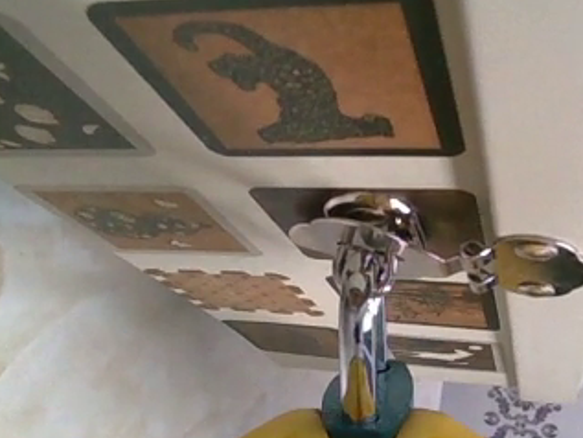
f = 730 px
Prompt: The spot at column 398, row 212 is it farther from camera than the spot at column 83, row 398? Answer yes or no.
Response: No

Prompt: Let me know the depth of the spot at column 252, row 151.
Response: ~8.2 centimeters

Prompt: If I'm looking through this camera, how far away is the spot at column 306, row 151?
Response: ~7.9 centimeters

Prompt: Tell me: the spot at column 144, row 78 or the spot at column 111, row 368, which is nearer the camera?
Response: The spot at column 144, row 78

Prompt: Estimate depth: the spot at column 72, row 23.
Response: ~6.5 centimeters

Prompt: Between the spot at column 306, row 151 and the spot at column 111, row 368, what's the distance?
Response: ~11.0 centimeters

